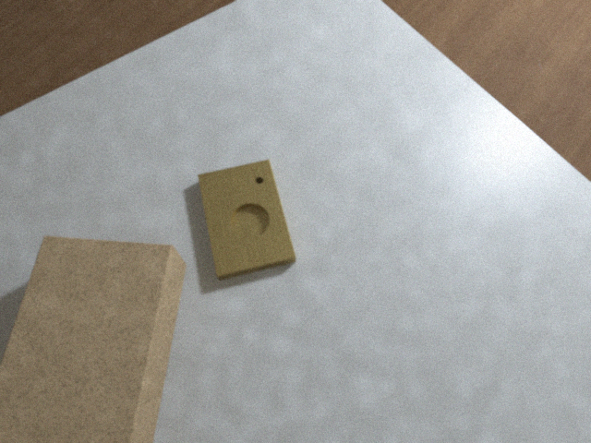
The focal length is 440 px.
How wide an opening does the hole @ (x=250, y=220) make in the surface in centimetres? 2.4
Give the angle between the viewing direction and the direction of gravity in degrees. 24
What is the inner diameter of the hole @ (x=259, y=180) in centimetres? 0.5
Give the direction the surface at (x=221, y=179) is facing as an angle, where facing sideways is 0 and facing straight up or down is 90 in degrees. 90
